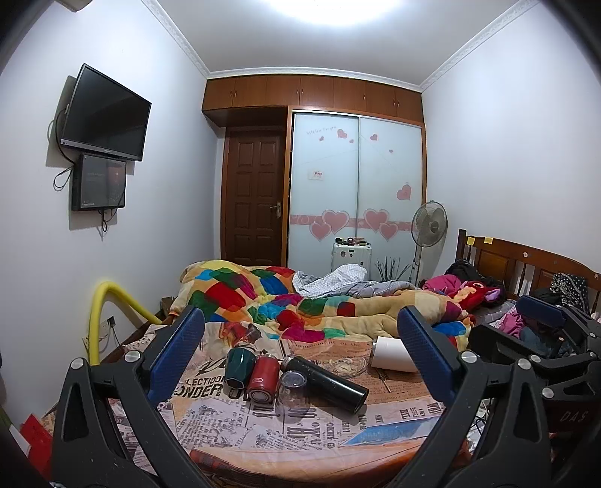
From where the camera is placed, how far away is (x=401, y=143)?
222.6 cm

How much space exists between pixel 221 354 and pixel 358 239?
5.865 feet

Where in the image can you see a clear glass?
[291,387]

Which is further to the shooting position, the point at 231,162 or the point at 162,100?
the point at 231,162

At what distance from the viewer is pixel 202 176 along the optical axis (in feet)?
8.11

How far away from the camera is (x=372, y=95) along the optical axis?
2.12 meters

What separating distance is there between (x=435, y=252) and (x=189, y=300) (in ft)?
7.27

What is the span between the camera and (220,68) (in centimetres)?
194.7

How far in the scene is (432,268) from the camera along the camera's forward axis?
2112 mm

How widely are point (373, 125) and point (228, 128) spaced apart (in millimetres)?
1912

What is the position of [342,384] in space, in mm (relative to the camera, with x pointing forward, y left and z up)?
(398, -84, -288)

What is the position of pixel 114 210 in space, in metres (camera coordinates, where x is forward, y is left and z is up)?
(1.070, 1.156, 0.195)

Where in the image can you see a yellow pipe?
[95, 319]

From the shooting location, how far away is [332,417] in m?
0.37

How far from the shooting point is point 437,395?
6.1cm

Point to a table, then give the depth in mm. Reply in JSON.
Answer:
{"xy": [301, 428], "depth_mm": 339}

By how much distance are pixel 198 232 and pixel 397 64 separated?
9.528ft

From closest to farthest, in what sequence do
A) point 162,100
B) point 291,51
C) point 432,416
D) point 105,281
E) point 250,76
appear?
point 432,416 → point 105,281 → point 162,100 → point 291,51 → point 250,76

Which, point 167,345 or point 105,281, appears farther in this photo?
point 105,281

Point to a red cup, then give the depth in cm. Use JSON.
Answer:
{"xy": [263, 378], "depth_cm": 41.9}

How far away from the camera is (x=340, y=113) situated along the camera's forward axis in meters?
2.17

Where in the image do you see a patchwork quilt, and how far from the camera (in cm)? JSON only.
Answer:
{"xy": [301, 304], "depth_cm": 104.8}

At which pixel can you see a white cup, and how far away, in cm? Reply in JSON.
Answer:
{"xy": [391, 355], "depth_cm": 47.9}
